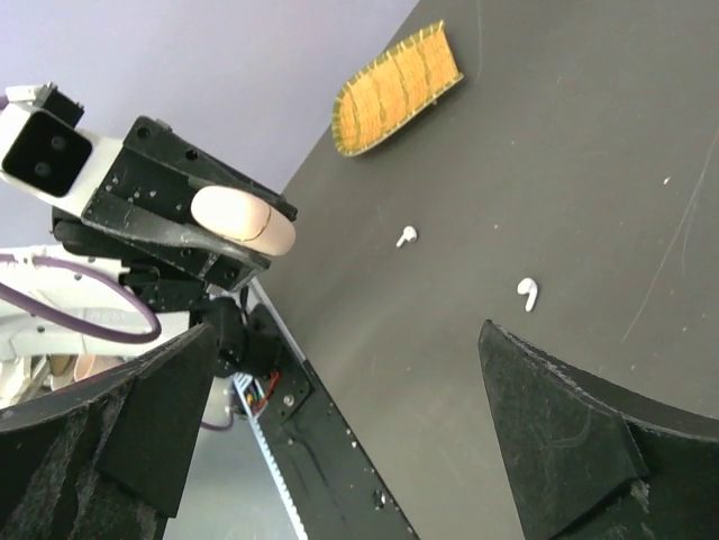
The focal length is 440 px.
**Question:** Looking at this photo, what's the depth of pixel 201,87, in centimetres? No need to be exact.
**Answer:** 68 cm.

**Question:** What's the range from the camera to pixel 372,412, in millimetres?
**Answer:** I'd say 506 mm.

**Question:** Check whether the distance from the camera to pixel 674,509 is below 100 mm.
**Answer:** Yes.

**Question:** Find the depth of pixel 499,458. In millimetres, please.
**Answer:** The depth is 401 mm.

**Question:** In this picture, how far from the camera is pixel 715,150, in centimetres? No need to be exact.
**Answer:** 38 cm or so.

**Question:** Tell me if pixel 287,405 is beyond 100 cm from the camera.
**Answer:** No.

